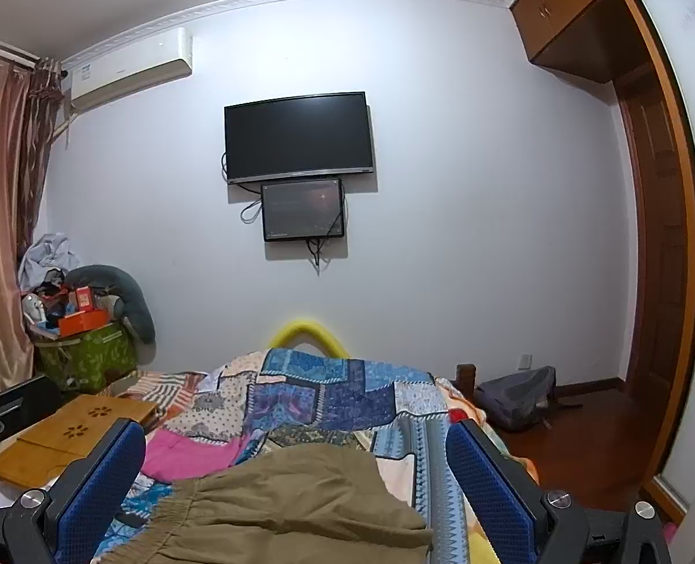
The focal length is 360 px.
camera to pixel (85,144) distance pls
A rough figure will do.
approx. 6 ft

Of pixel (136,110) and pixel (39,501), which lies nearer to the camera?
pixel (39,501)

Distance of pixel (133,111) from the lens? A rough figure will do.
approx. 6 ft

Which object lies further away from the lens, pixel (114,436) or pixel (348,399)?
pixel (348,399)

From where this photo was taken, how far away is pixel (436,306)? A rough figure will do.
approx. 6 ft

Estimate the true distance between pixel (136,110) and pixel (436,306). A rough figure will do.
approx. 7 ft

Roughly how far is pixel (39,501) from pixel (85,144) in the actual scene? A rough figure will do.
approx. 8 ft

